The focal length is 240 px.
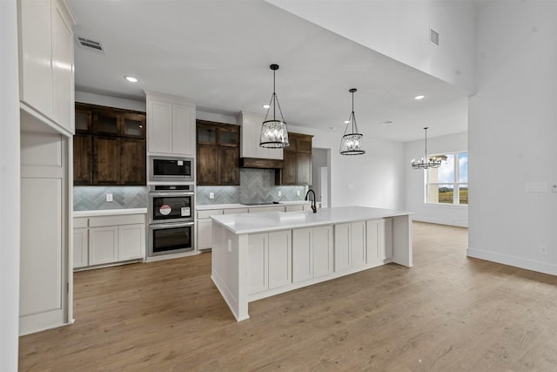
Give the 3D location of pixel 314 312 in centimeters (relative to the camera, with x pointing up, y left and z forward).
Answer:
(-122, -35, 231)

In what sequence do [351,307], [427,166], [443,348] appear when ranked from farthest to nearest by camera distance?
[427,166], [351,307], [443,348]

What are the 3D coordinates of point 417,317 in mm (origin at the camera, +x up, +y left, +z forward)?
(-1215, -1283, 2209)

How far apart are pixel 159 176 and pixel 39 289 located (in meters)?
2.22

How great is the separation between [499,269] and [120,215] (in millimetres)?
5645

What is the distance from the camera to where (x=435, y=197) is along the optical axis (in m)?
7.59

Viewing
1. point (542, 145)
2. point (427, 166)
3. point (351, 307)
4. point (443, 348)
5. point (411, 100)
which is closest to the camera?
point (443, 348)

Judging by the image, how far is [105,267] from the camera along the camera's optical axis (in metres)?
3.60

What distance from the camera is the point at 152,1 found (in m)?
2.00

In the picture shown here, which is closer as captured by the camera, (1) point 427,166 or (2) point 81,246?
(2) point 81,246

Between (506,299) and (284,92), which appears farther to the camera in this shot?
(284,92)

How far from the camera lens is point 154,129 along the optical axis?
13.0 feet

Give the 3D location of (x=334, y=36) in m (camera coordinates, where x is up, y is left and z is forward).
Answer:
(1.50, -0.56, 2.39)

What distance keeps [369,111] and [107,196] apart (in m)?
5.13

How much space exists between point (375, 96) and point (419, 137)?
4495 mm

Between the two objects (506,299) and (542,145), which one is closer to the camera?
(506,299)

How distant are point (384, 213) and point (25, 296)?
12.9 ft

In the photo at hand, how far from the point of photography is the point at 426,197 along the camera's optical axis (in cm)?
781

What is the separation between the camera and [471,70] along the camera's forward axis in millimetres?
3859

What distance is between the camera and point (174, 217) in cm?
410

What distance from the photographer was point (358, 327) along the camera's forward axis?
6.81 ft

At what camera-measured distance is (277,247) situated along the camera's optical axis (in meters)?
2.64

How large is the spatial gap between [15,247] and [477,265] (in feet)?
16.5
